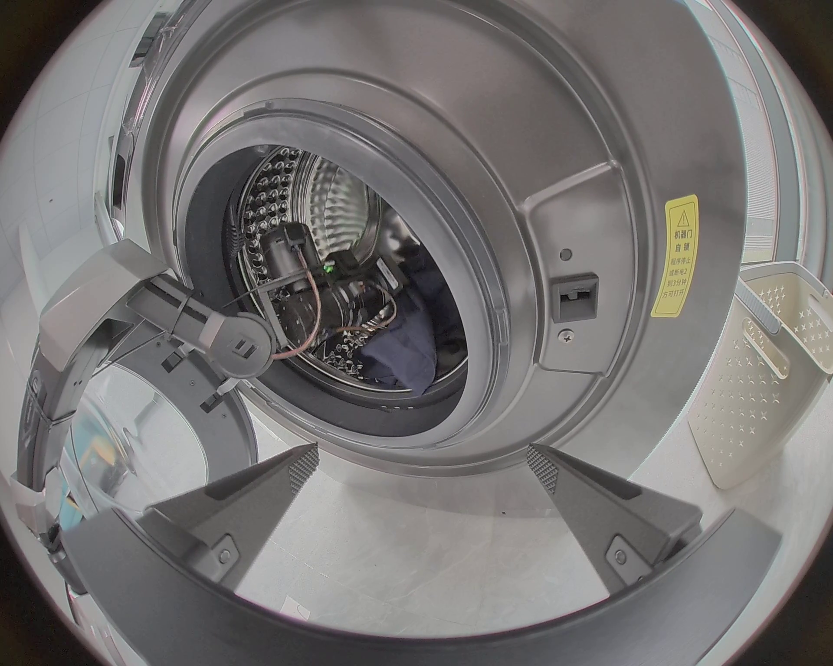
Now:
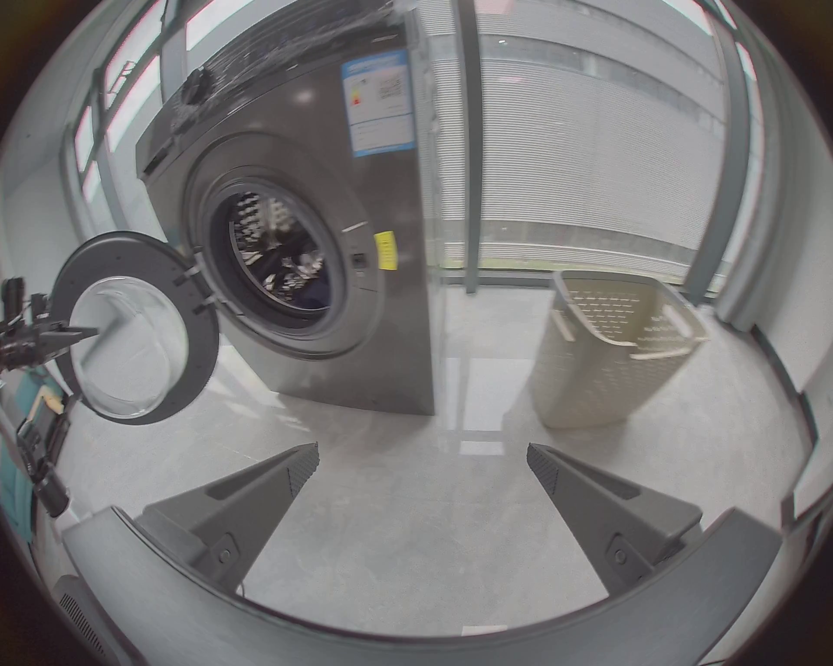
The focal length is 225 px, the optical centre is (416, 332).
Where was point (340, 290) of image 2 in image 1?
[496, 380]
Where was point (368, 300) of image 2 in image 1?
[568, 396]
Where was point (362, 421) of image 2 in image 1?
[478, 529]
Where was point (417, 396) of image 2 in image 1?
hidden
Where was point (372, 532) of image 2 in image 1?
out of view
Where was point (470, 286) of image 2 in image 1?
hidden
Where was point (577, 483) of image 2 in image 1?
on the gripper
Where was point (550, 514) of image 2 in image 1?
out of view
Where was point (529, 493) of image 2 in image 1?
out of view
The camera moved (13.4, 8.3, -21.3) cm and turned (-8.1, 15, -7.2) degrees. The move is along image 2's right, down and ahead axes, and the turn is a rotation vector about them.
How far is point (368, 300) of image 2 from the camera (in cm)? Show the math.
Match in image 1: (568, 396)
Lens distortion: too large to triangulate
Depth by eye ≈ 36.3 cm
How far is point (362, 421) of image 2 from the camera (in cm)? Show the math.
Match in image 1: (478, 529)
Lens distortion: too large to triangulate
Depth by eye ≈ 62.9 cm
